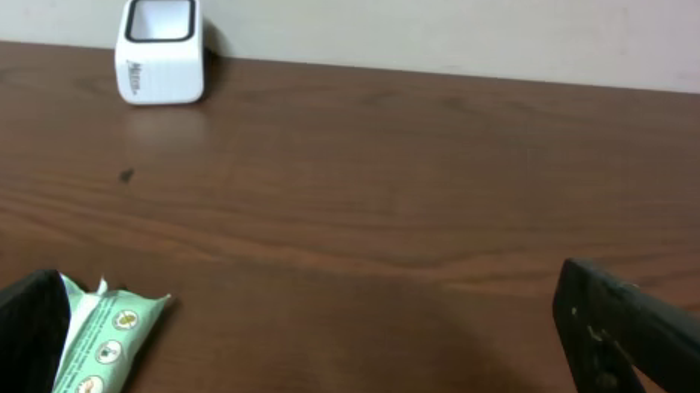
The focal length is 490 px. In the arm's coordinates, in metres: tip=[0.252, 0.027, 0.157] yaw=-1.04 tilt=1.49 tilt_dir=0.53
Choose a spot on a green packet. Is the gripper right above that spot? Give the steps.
Green packet: pixel (113, 316)
Where the gripper would land: below the image
Error right in the image ≈ -0.100 m
Error up in the image ≈ 0.108 m
Image right, in the arm's axes = (cos(yaw), sin(yaw)) = (cos(-1.04), sin(-1.04)) = (0.506, -0.862)
Image up, in the arm's axes = (-sin(yaw), cos(yaw)) = (0.862, 0.506)
Move = error right × image right + error up × image up = -0.100 × (0.506, -0.862) + 0.108 × (0.862, 0.506) = (0.042, 0.141) m
Goal = tip + move = (0.252, 0.027) + (0.042, 0.141) = (0.294, 0.168) m
Length of the move = √(0.042² + 0.141²) = 0.147 m
Lined up (within 0.02 m)? 0.147 ≥ 0.02, so no
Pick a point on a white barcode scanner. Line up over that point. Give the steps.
White barcode scanner: pixel (160, 48)
Where the gripper would land: below the image
Error right in the image ≈ -0.144 m
Error up in the image ≈ 0.399 m
Image right, in the arm's axes = (cos(yaw), sin(yaw)) = (cos(-1.04), sin(-1.04)) = (0.506, -0.862)
Image up, in the arm's axes = (-sin(yaw), cos(yaw)) = (0.862, 0.506)
Move = error right × image right + error up × image up = -0.144 × (0.506, -0.862) + 0.399 × (0.862, 0.506) = (0.271, 0.326) m
Goal = tip + move = (0.252, 0.027) + (0.271, 0.326) = (0.523, 0.353) m
Length of the move = √(0.271² + 0.326²) = 0.424 m
Lined up before the move (within 0.02 m)? 0.424 ≥ 0.02, so no
